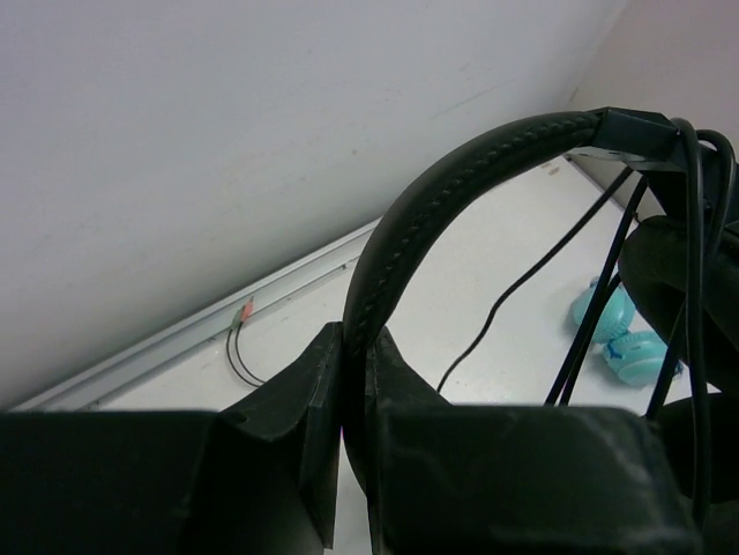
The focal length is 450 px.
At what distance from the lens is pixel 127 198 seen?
0.415 metres

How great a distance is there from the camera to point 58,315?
1.556ft

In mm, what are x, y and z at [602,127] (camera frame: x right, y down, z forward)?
(63, -43, 122)

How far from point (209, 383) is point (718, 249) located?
526 mm

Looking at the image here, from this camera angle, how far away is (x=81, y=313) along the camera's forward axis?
0.495 metres

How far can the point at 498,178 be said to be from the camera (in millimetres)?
120

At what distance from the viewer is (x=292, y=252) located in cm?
67.2

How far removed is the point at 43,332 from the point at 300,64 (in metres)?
0.391

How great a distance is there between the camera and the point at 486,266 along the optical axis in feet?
2.282

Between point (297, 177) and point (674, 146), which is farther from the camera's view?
point (297, 177)

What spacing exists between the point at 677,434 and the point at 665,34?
754mm

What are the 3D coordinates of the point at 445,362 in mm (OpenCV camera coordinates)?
(97, 106, 608)

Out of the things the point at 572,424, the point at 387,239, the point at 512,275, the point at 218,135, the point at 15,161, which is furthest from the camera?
the point at 512,275

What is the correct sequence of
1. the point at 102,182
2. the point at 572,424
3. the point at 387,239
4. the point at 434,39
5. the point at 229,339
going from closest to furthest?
1. the point at 572,424
2. the point at 387,239
3. the point at 102,182
4. the point at 434,39
5. the point at 229,339

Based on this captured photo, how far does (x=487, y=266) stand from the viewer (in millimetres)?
696

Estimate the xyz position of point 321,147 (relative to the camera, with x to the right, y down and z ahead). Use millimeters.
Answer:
(-60, -160, 531)

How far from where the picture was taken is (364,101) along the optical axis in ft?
1.688

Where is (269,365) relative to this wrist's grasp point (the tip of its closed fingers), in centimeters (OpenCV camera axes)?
(-12.4, 8.7, 41.9)

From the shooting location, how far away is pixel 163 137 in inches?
15.31

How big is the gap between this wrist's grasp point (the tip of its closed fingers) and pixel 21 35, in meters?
0.296

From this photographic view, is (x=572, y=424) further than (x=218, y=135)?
No

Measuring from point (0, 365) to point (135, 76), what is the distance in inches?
14.18

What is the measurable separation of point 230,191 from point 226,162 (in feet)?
0.143

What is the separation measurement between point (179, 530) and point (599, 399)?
2.241 feet

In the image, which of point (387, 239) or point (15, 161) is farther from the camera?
point (15, 161)

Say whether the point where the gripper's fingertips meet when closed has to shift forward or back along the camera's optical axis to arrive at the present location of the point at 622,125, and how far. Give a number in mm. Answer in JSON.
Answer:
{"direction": "back", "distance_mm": 26}

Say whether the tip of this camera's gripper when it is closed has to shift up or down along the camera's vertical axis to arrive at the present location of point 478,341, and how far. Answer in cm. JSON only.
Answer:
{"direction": "down", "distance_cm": 6.4}
